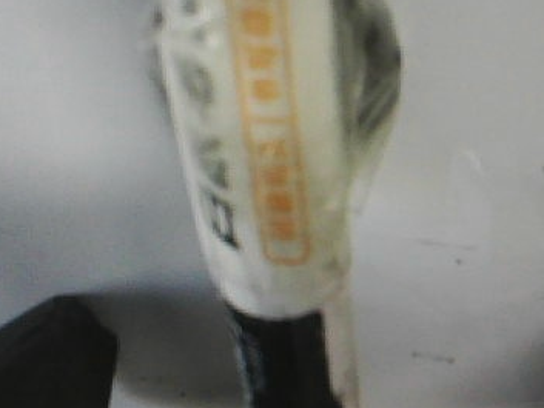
* **viewer distance to the spot at (430, 11) (cm):** 8.8
* **the spot at (176, 284) / the spot at (430, 11) distance (cm):** 5.4
* **lens-to-spot at (267, 259) distance (cm):** 8.2
* **range the spot at (267, 259) to the spot at (495, 280) (cm):** 4.3
